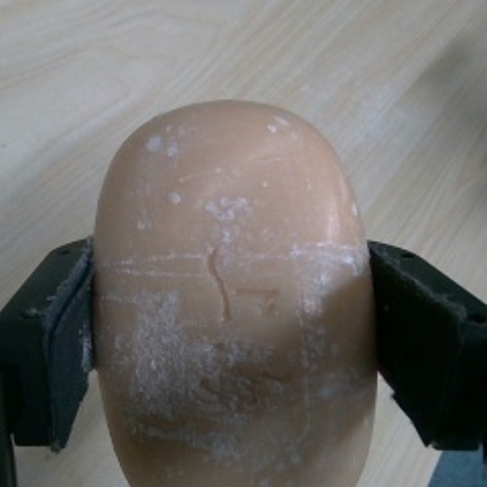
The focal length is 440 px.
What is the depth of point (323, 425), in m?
0.078
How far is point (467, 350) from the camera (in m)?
0.067
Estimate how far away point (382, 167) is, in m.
0.256
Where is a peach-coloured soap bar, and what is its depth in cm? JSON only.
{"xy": [236, 360], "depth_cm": 7.7}
